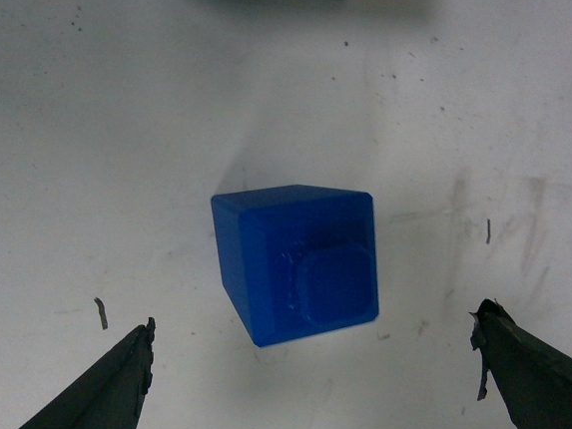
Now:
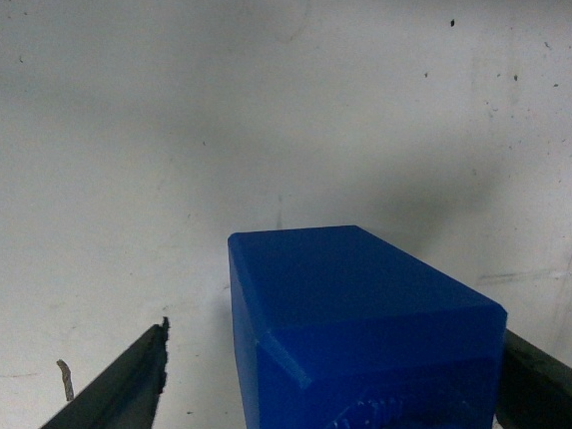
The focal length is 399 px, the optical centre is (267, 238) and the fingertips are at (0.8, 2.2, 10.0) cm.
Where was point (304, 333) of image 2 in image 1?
[262, 209]
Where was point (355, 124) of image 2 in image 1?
[290, 115]
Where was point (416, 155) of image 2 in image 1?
[334, 133]
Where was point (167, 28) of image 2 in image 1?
[158, 60]
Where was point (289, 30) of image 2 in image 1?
[239, 55]
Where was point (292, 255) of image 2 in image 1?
[255, 196]
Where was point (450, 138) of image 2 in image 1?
[356, 119]
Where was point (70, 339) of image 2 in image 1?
[103, 281]
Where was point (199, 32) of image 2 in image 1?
[179, 61]
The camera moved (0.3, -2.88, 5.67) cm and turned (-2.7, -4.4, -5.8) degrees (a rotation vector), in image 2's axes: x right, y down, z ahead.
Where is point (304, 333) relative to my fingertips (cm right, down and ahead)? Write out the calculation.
In image 1: (262, 209)
Lens distortion: small
Corrected for the turn = (262, 209) rotated by (2.7, 4.4, 5.8) degrees = (297, 191)
Shift in y = 191 - 333 = -142 px
Pixels from centre = 191 - 238 = -47 px
Depth = (focal length × move down - pixels from centre × move ahead) / shift = (399 × (-2.88) - (-47) × 5.67) / (-142) = (-1149.12 - (-266.49)) / (-142) = -882.63 / (-142) = 6.2 cm
Right of the camera = (x - centre x) × depth / focal length = (304 - 267) × 6.2 / 399 = 0.6 cm
Down from the camera = (y - centre y) × depth / focal length = (333 - 238) × 6.2 / 399 = 1.5 cm
From the fingertips = (right, down, depth) - fingertips = (0.6, 1.5, 6.2) - (0.8, 2.2, 10.0) = (-0.2, -0.7, -3.8) cm
Would closing now pinch that exact spot? no
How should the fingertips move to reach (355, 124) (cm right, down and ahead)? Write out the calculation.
In image 1: (290, 115)
Lens distortion: small
Corrected for the turn = (290, 115) rotated by (2.7, 4.4, 5.8) degrees = (335, 98)
Shift in y = 98 - 124 = -26 px
Pixels from centre = 98 - 238 = -140 px
Depth = (focal length × move down - pixels from centre × move ahead) / shift = (399 × (-2.88) - (-140) × 5.67) / (-26) = (-1149.12 - (-793.8)) / (-26) = -355.32 / (-26) = 13.7 cm
Right of the camera = (x - centre x) × depth / focal length = (355 - 267) × 13.7 / 399 = 3.0 cm
Down from the camera = (y - centre y) × depth / focal length = (124 - 238) × 13.7 / 399 = -3.9 cm
From the fingertips = (right, down, depth) - fingertips = (3.0, -3.9, 13.7) - (0.8, 2.2, 10.0) = (2.2, -6.1, 3.7) cm
Would closing now pinch that exact spot? no
